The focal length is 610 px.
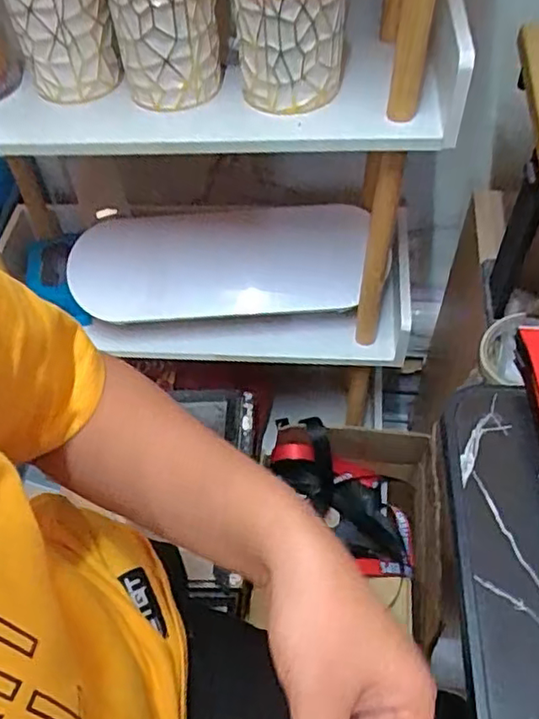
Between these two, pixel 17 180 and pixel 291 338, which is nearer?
pixel 291 338

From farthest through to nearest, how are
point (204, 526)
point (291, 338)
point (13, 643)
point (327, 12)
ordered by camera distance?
1. point (291, 338)
2. point (327, 12)
3. point (204, 526)
4. point (13, 643)

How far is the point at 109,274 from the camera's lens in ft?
3.362

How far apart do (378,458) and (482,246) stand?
0.361m

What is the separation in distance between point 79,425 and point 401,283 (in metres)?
0.511

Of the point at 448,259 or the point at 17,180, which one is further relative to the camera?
the point at 448,259

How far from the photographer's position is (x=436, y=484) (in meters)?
0.835

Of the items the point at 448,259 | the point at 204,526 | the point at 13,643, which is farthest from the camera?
the point at 448,259

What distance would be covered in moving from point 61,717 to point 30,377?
6.28 inches

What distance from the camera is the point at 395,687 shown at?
239 mm

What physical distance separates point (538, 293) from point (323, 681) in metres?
0.586

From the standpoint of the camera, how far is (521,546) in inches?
14.46

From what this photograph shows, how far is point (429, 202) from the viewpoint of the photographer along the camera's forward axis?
106.6 cm

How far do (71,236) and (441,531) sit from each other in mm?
730

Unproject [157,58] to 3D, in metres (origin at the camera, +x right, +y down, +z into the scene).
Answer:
(-0.118, -0.309, 0.668)

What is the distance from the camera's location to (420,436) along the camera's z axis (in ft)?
2.950

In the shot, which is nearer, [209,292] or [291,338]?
[291,338]

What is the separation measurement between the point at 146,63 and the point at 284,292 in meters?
0.350

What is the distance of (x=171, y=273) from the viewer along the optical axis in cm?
100.4

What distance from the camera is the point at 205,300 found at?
100.6 centimetres

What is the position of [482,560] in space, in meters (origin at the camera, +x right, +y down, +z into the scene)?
(0.128, 0.121, 0.361)

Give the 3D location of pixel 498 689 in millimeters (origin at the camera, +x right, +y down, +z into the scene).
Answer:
(124, 179, 319)

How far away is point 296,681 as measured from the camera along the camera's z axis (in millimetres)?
243
